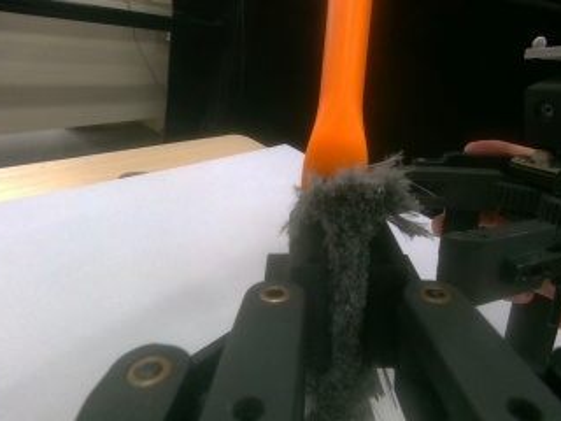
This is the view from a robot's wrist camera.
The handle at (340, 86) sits 10.2 centimetres from the camera.
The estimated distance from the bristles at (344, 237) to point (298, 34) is 119.4 centimetres.
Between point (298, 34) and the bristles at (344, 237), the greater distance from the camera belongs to point (298, 34).
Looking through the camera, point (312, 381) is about 8.1 centimetres away.
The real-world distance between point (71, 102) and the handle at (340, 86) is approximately 153.9 centimetres.
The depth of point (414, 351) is 6.7 centimetres.
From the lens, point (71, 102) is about 139.0 centimetres away.
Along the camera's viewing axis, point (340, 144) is 10.4 centimetres out.
